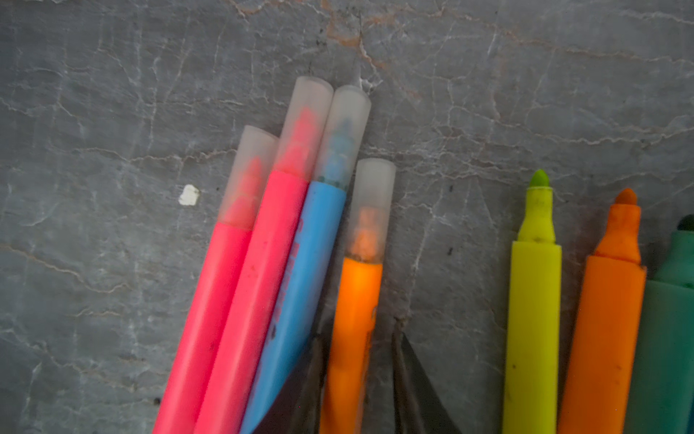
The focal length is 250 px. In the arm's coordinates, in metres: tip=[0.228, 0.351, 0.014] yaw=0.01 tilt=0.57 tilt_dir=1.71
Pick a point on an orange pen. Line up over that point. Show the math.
Orange pen: pixel (601, 362)
Spot straight below the gripper: (353, 348)
Gap right in the picture ≈ 0.085 m
Gap up in the picture ≈ -0.001 m
Picture right, in the arm's axes = (cos(yaw), sin(yaw)) = (cos(0.01), sin(0.01)) = (1.000, 0.010)
Picture up, in the arm's axes = (-sin(yaw), cos(yaw)) = (-0.010, 1.000)
Move = gap right * picture right + gap up * picture up = 0.085 * (1.000, 0.010) + (-0.001) * (-0.010, 1.000) = (0.085, 0.000) m
Goal = tip + move = (0.228, 0.351) + (0.085, 0.000) = (0.313, 0.351) m
Distance to move = sqrt(0.085^2 + 0.000^2) = 0.085 m
Lined up before moving (within 0.02 m)? 0.085 >= 0.02, so no
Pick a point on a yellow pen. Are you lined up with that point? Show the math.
Yellow pen: pixel (536, 254)
Spot straight below the gripper: (353, 348)
Gap right in the picture ≈ 0.064 m
Gap up in the picture ≈ 0.034 m
Picture right, in the arm's axes = (cos(yaw), sin(yaw)) = (cos(0.01), sin(0.01)) = (1.000, 0.010)
Picture up, in the arm's axes = (-sin(yaw), cos(yaw)) = (-0.010, 1.000)
Move = gap right * picture right + gap up * picture up = 0.064 * (1.000, 0.010) + 0.034 * (-0.010, 1.000) = (0.064, 0.035) m
Goal = tip + move = (0.228, 0.351) + (0.064, 0.035) = (0.292, 0.386) m
Distance to move = sqrt(0.064^2 + 0.035^2) = 0.073 m
Lined up (within 0.02 m)? 0.073 >= 0.02, so no
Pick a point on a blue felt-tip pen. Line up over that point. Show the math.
Blue felt-tip pen: pixel (287, 335)
Spot straight below the gripper: (353, 348)
Gap right in the picture ≈ -0.023 m
Gap up in the picture ≈ 0.007 m
Picture right, in the arm's axes = (cos(yaw), sin(yaw)) = (cos(0.01), sin(0.01)) = (1.000, 0.010)
Picture up, in the arm's axes = (-sin(yaw), cos(yaw)) = (-0.010, 1.000)
Move = gap right * picture right + gap up * picture up = -0.023 * (1.000, 0.010) + 0.007 * (-0.010, 1.000) = (-0.023, 0.007) m
Goal = tip + move = (0.228, 0.351) + (-0.023, 0.007) = (0.205, 0.358) m
Distance to move = sqrt((-0.023)^2 + 0.007^2) = 0.024 m
Lined up before moving (within 0.02 m)? 0.024 >= 0.02, so no
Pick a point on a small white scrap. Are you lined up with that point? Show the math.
Small white scrap: pixel (189, 196)
Spot straight below the gripper: (353, 348)
Gap right in the picture ≈ -0.070 m
Gap up in the picture ≈ 0.056 m
Picture right, in the arm's axes = (cos(yaw), sin(yaw)) = (cos(0.01), sin(0.01)) = (1.000, 0.010)
Picture up, in the arm's axes = (-sin(yaw), cos(yaw)) = (-0.010, 1.000)
Move = gap right * picture right + gap up * picture up = -0.070 * (1.000, 0.010) + 0.056 * (-0.010, 1.000) = (-0.071, 0.055) m
Goal = tip + move = (0.228, 0.351) + (-0.071, 0.055) = (0.157, 0.406) m
Distance to move = sqrt((-0.071)^2 + 0.055^2) = 0.090 m
Lined up (within 0.02 m)? 0.090 >= 0.02, so no
